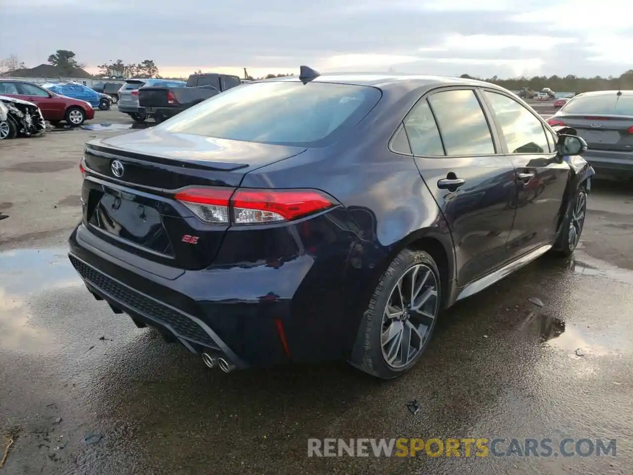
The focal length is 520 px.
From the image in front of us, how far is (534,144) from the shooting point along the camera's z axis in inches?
162

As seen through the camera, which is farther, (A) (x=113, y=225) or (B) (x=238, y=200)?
(A) (x=113, y=225)

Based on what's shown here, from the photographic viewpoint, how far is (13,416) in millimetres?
2605

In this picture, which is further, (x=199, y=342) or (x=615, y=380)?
(x=615, y=380)

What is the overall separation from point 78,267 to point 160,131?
934 millimetres

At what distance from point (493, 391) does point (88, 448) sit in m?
2.10

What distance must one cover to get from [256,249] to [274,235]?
0.33 ft

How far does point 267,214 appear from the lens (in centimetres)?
223

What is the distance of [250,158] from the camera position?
2398 millimetres

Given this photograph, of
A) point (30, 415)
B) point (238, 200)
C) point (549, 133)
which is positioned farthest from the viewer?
point (549, 133)

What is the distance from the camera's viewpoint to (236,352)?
236 centimetres

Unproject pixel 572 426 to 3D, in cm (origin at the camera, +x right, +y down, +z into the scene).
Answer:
(129, 95, 263)

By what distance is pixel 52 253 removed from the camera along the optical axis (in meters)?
4.99

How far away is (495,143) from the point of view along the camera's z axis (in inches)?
142

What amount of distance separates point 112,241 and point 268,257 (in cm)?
100

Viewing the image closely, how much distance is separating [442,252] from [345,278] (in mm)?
870

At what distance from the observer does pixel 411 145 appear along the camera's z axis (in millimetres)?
2898

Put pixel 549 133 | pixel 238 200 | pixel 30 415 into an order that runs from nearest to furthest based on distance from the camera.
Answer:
pixel 238 200 → pixel 30 415 → pixel 549 133

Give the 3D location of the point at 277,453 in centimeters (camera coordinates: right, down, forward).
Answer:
(-18, 99, 240)

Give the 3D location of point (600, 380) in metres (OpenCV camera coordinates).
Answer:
(1.66, 0.83, 3.06)

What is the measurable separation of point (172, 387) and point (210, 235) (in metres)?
1.09

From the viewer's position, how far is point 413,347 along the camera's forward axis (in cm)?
306
